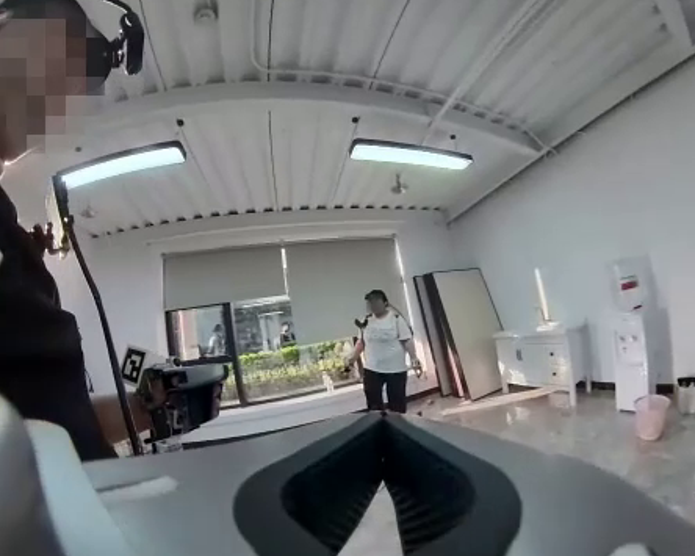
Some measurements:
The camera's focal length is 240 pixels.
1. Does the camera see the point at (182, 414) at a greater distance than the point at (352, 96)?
No
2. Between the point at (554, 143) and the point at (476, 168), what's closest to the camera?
The point at (554, 143)
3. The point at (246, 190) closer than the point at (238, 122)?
No
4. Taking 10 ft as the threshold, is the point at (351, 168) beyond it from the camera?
No
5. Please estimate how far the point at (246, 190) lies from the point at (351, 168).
4.2 ft
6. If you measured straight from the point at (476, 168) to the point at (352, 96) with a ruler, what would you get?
6.6 ft
